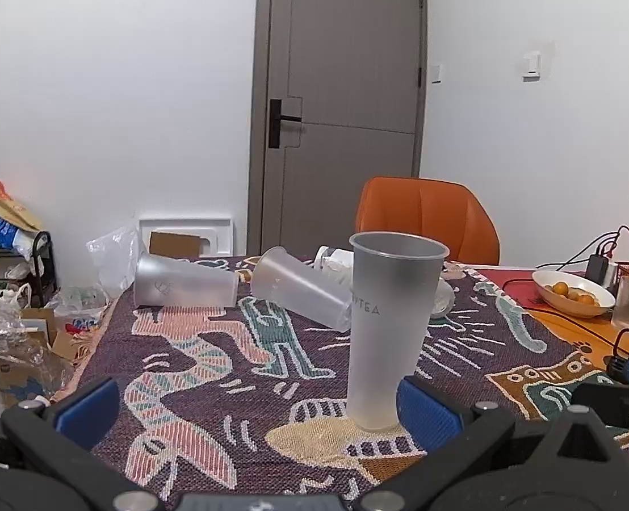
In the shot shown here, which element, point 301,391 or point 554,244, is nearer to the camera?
point 301,391

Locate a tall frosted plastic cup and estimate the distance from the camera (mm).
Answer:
(390, 331), 341 mm

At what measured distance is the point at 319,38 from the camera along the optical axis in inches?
69.19

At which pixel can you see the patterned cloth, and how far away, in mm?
(208, 365), 451 mm

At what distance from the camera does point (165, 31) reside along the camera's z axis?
1.62 metres

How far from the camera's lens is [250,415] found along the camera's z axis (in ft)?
1.25

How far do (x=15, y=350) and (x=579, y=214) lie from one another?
1.76 m

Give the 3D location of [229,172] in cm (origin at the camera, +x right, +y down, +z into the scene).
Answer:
(-37.5, -37.1, 184.4)

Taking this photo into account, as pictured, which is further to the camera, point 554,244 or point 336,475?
point 554,244

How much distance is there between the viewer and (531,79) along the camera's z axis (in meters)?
1.21

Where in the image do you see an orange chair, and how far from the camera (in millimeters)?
(427, 223), 1053 millimeters

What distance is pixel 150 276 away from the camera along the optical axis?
560 millimetres

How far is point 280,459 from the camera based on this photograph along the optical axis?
0.33 meters

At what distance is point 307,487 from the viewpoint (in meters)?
0.30

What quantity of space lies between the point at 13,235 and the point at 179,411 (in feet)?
5.47

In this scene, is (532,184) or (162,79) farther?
(162,79)

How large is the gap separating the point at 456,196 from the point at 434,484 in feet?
3.60

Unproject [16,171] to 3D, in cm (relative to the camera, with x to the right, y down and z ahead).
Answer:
(-138.0, -42.4, 160.9)

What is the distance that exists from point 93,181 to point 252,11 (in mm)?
1063

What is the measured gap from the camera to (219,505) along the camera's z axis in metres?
0.06
